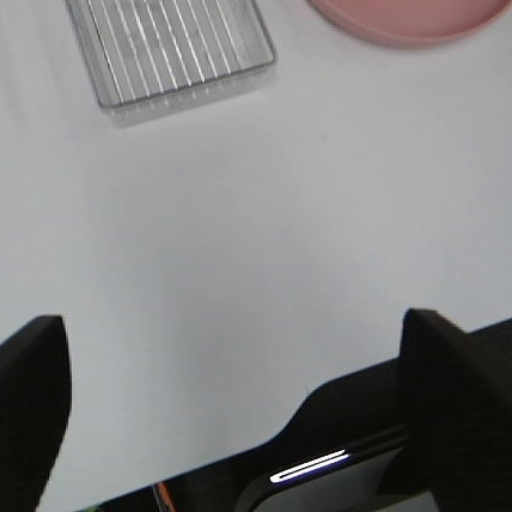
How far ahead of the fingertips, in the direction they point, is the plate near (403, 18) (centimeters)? Close to 40.5 cm.
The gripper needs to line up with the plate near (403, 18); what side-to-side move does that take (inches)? Roughly 5.8 in right for the plate near (403, 18).
